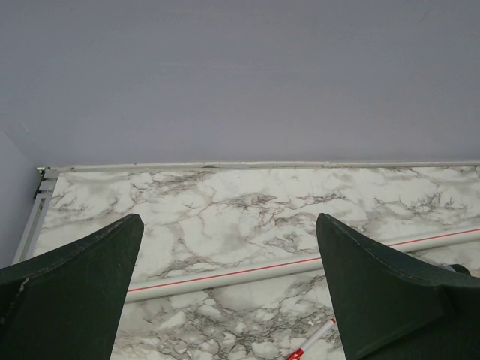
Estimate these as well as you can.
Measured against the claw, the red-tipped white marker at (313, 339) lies right.
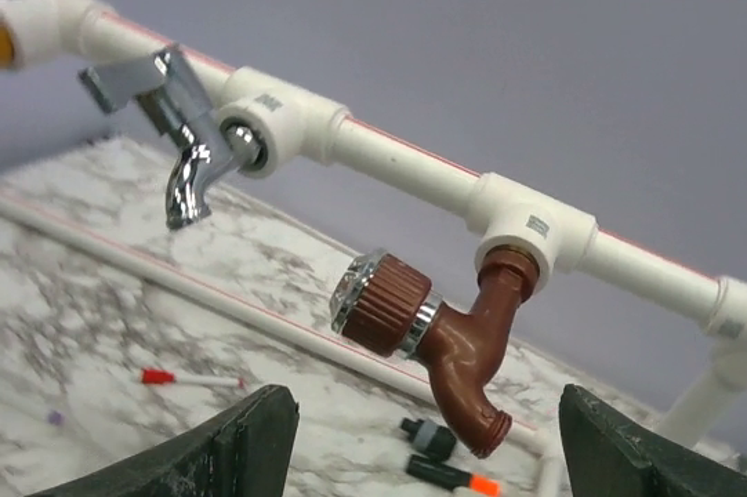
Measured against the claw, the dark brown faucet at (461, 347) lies right.
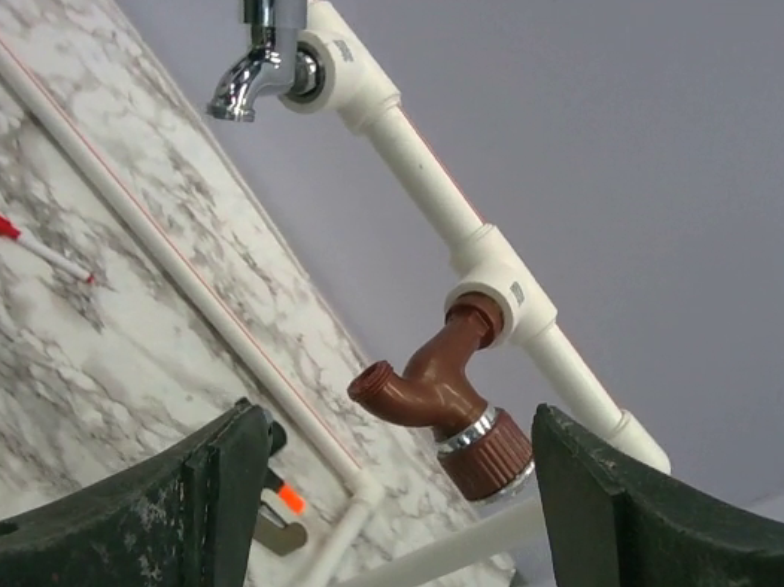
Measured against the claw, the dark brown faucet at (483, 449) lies right.
